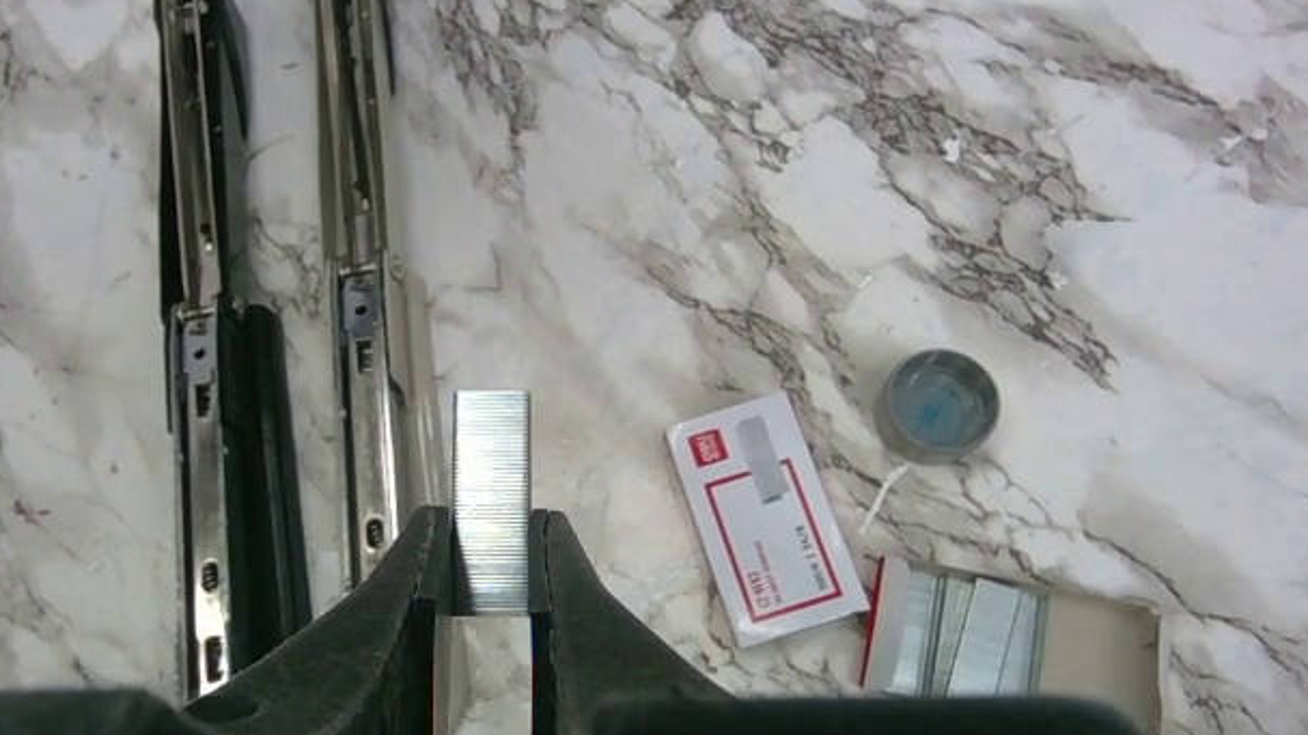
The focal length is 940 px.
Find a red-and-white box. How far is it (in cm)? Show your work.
Location: (772, 539)
Endpoints: (727, 409), (805, 629)
Apparent size = √((805 - 727)² + (629 - 409)²) = 233 px
Physical size ≈ 6.7 cm
Depth = focal length · physical size / apparent size = 940 · 6.7 / 233 = 27.0 cm
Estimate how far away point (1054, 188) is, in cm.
30.2
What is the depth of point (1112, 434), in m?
0.28
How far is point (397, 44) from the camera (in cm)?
35.3
